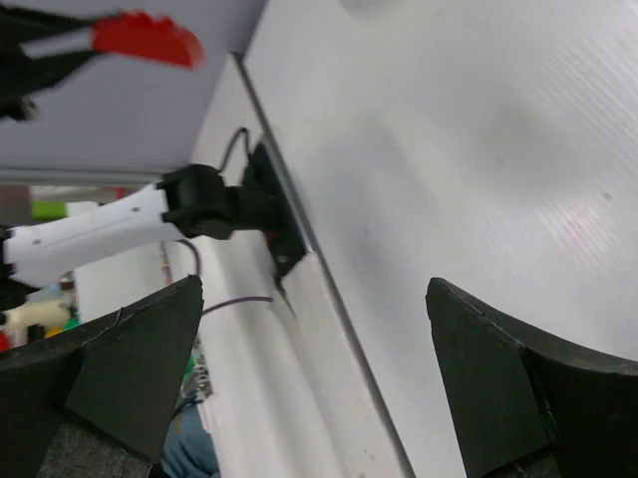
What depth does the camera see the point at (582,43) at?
Roughly 9.6in.
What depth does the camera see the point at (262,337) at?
Roughly 25.5in.
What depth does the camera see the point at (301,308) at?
Roughly 20.7in.
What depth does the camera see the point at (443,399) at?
Roughly 13.7in.
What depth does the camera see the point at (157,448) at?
Roughly 4.4in.
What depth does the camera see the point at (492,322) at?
Roughly 3.8in.
